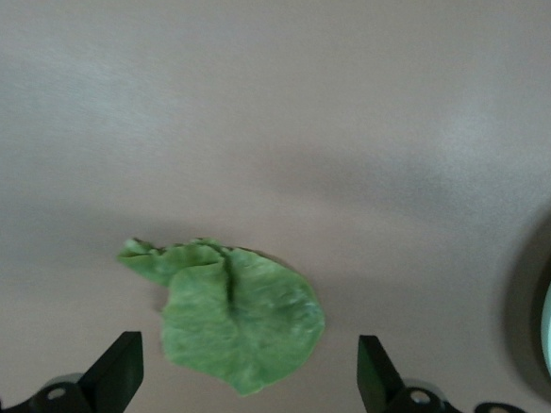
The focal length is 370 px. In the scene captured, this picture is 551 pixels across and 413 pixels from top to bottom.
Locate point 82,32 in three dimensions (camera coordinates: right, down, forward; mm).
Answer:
(-117, -105, 221)

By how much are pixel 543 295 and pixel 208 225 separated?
0.247m

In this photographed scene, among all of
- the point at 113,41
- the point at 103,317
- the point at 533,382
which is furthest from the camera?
the point at 533,382

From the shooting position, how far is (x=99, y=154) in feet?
0.769

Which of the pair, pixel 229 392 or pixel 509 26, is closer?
pixel 509 26

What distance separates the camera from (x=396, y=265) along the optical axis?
0.256 metres

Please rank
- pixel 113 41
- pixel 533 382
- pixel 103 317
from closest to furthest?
pixel 113 41 → pixel 103 317 → pixel 533 382

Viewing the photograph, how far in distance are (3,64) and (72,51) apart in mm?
43

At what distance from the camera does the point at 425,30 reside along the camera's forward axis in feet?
0.750

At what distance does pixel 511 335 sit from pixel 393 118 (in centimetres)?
18.5

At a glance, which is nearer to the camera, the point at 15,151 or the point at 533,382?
the point at 15,151

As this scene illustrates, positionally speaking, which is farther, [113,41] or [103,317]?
[103,317]

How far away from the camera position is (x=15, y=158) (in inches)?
9.16

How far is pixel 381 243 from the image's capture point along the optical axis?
0.253m

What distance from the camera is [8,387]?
261 millimetres

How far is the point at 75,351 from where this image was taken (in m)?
0.258

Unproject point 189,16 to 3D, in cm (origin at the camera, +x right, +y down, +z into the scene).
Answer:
(-5.2, -11.5, 22.2)

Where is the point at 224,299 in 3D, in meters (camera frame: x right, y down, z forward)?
(-0.035, 0.062, 0.244)

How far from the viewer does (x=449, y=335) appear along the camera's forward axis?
0.267 m

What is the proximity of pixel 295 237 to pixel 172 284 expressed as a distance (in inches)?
3.45

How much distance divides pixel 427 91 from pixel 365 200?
0.261ft

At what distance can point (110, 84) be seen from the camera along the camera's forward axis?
0.227m

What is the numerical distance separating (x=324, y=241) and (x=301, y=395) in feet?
0.398
